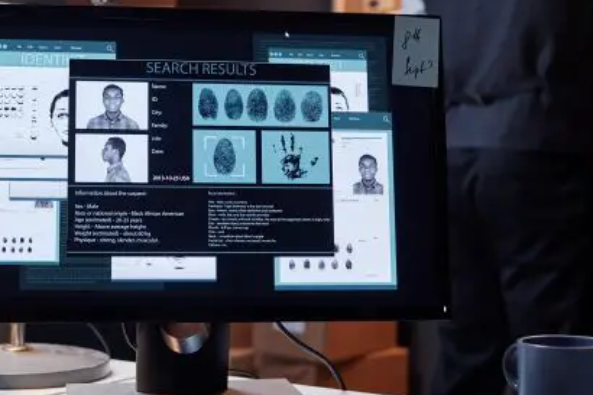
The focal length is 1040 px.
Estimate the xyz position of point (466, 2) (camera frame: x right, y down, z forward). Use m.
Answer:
(0.34, -0.39, 2.12)

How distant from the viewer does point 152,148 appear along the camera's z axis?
3.59ft

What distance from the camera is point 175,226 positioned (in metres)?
1.09

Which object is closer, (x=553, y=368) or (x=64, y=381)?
(x=553, y=368)

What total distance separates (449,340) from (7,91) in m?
1.17

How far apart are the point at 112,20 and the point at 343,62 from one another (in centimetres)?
26

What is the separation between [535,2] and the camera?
204cm

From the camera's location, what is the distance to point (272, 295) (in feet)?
3.66

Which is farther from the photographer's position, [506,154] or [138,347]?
[506,154]

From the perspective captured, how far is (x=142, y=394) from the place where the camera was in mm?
1137

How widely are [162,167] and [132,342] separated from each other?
0.98 feet

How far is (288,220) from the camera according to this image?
1.12 metres

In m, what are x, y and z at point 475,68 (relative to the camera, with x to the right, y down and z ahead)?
(0.35, -0.25, 2.09)

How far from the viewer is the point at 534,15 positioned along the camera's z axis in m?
2.04

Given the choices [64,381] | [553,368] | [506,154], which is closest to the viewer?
[553,368]

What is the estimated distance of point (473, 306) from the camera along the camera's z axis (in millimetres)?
2013

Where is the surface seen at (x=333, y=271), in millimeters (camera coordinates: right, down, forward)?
(38, 78, 1131)

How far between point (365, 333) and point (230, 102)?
1864 mm

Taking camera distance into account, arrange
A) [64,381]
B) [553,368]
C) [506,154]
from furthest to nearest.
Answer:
[506,154], [64,381], [553,368]

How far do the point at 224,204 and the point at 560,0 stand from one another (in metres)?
1.17

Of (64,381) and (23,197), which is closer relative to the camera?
(23,197)

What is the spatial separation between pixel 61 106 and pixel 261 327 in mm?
1899

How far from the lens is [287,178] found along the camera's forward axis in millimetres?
1123
